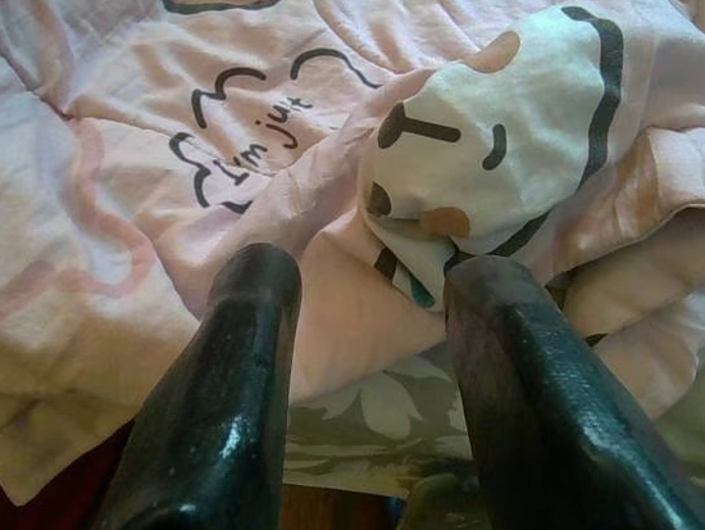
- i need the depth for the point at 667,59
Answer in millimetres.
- approximately 214mm
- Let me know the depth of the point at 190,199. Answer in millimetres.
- approximately 241mm
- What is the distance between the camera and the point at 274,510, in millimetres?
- approximately 65mm
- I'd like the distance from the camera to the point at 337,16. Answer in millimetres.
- approximately 320mm
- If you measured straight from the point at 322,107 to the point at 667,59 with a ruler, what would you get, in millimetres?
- approximately 167mm
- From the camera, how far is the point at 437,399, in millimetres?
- approximately 280mm
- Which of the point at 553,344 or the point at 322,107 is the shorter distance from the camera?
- the point at 553,344
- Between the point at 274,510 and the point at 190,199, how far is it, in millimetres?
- approximately 198mm
